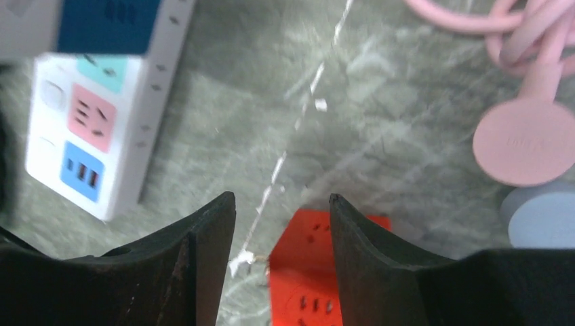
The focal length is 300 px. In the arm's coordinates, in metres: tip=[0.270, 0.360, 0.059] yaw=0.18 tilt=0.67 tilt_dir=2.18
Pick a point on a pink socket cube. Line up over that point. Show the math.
Pink socket cube: pixel (92, 111)
Spot straight below the gripper: (305, 174)
Offset right in the picture ~ -0.130 m
Offset up in the picture ~ 0.039 m
Picture right, in the arm's axes = (cos(yaw), sin(yaw)) = (cos(0.18), sin(0.18)) = (0.984, 0.179)
Picture up, in the arm's axes = (-sin(yaw), cos(yaw)) = (-0.179, 0.984)
Move = offset right * picture right + offset up * picture up = -0.130 * (0.984, 0.179) + 0.039 * (-0.179, 0.984) = (-0.135, 0.015) m
Goal = tip + move = (0.270, 0.360) + (-0.135, 0.015) = (0.135, 0.375) m
Distance to move = sqrt((-0.135)**2 + 0.015**2) = 0.136 m
Already lined up (within 0.02 m)? 0.136 >= 0.02, so no
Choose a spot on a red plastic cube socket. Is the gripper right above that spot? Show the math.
Red plastic cube socket: pixel (302, 263)
Spot straight below the gripper: (305, 174)
Offset right in the picture ~ 0.014 m
Offset up in the picture ~ -0.027 m
Picture right, in the arm's axes = (cos(yaw), sin(yaw)) = (cos(0.18), sin(0.18)) = (0.984, 0.179)
Picture up, in the arm's axes = (-sin(yaw), cos(yaw)) = (-0.179, 0.984)
Move = offset right * picture right + offset up * picture up = 0.014 * (0.984, 0.179) + (-0.027) * (-0.179, 0.984) = (0.019, -0.024) m
Goal = tip + move = (0.270, 0.360) + (0.019, -0.024) = (0.289, 0.336) m
Distance to move = sqrt(0.019**2 + (-0.024)**2) = 0.031 m
Lined up (within 0.02 m)? 0.031 >= 0.02, so no
